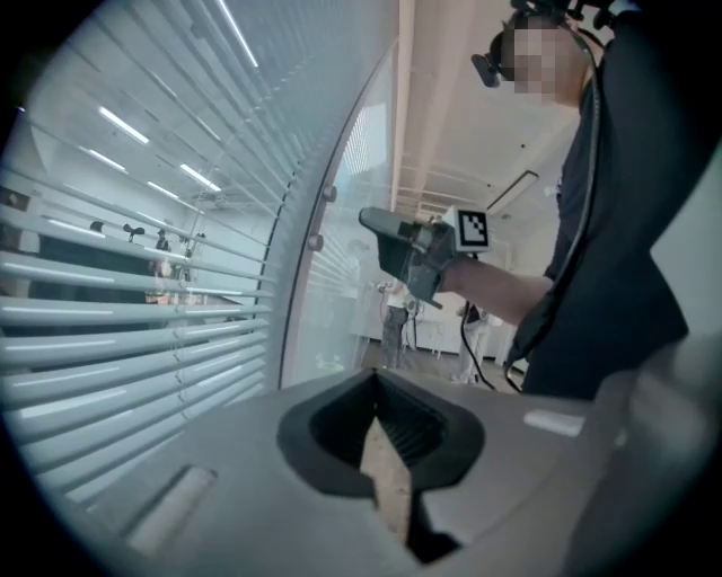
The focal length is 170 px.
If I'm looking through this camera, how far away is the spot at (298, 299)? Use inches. 10.8 inches
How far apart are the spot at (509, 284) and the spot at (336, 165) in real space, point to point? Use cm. 38.8 centimeters
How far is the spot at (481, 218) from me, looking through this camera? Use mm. 213 millimeters
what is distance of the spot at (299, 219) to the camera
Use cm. 25.7 centimeters
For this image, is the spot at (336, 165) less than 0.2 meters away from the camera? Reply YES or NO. NO
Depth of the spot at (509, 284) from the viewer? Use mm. 229 millimeters
